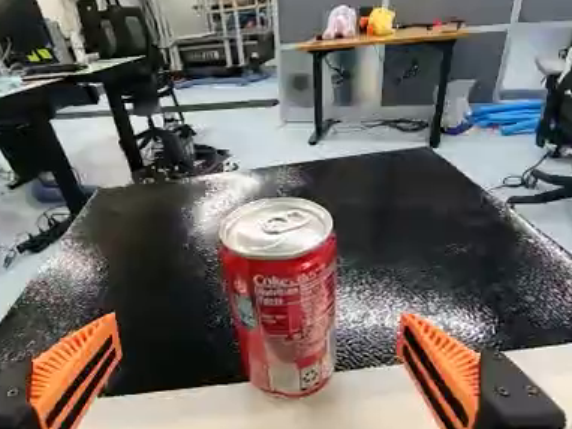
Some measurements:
(1) From this vantage point, how far off is the red drink can at (279,298)?
A) 0.16 metres B) 0.10 metres
Solution: A
(2) From this vantage point, how far off is the surface at (190,8)?
A) 6.01 metres B) 2.59 metres C) 3.95 metres
Solution: A
(3) From this vantage point, how far off is the surface at (538,114)?
A) 1.34 metres B) 2.74 metres C) 5.61 metres
Solution: B
